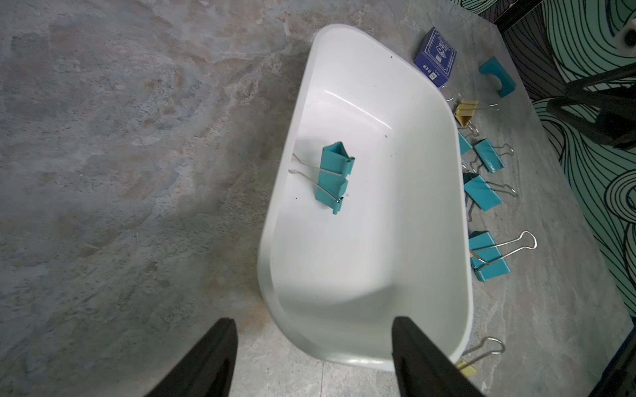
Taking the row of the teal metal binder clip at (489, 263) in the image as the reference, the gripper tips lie below it.
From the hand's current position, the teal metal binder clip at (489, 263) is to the right.
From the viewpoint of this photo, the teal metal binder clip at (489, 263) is 27.1 centimeters away.
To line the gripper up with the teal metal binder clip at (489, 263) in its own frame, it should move 21.3 centimeters to the right and 9.6 centimeters down.
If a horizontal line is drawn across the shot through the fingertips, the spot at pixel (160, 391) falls below it.
